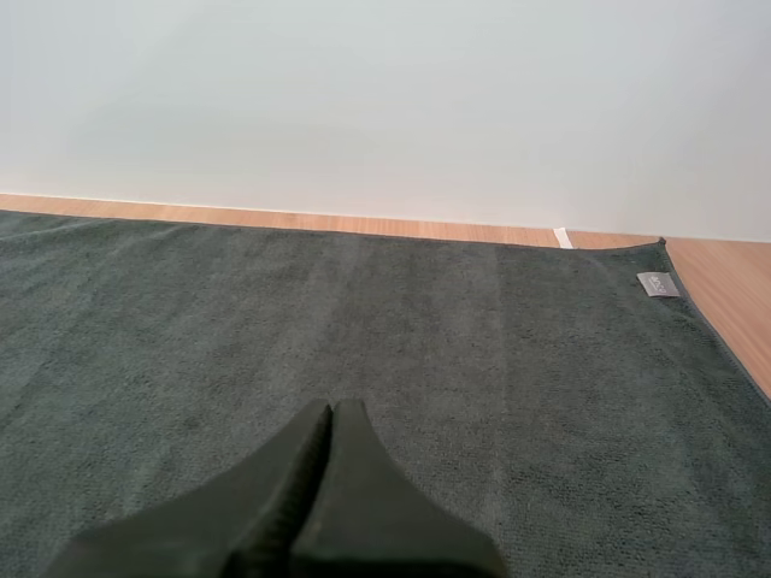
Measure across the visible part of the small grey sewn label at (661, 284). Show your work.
Physical span ≈ 3.0 cm
Opposite edges: (641, 284), (675, 284)
Span in pixels = 675 - 641 = 34 px
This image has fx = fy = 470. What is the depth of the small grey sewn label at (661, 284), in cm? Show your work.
Distance from the camera = focal length × physical span / span in pixels = 470 × 3.0 / 34 = 41.5 cm
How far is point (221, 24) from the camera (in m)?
0.38
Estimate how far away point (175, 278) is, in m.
0.37
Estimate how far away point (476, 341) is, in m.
0.33
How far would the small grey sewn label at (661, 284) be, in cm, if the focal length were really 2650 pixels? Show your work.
Distance from the camera = focal length × physical span / span in pixels = 2650 × 3.0 / 34 = 233.8 cm
